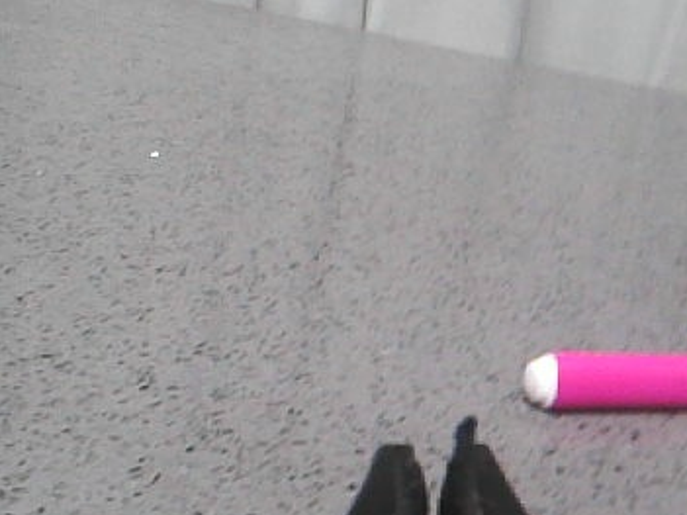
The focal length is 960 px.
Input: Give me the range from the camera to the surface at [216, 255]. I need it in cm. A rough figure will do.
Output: 33
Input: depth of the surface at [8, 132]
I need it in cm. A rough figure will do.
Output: 40
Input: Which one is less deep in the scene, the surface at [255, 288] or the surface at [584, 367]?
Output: surface at [584, 367]
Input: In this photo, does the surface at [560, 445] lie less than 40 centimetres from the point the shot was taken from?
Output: Yes.
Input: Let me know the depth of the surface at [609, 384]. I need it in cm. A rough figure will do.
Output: 27
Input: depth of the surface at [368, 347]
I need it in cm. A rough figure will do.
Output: 29
